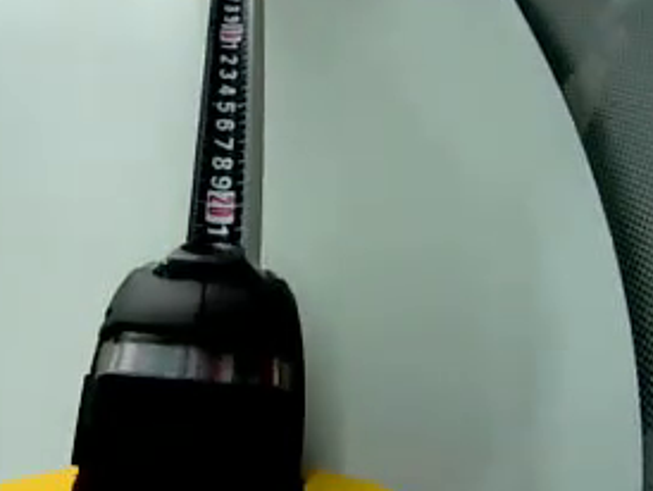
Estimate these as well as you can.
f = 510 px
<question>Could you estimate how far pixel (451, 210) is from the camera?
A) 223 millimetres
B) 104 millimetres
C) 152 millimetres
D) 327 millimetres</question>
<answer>A)</answer>
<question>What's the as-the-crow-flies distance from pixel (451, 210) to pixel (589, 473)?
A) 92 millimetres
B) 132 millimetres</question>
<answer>B)</answer>
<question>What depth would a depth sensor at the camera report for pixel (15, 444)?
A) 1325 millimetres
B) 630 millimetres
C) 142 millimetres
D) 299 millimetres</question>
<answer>C)</answer>
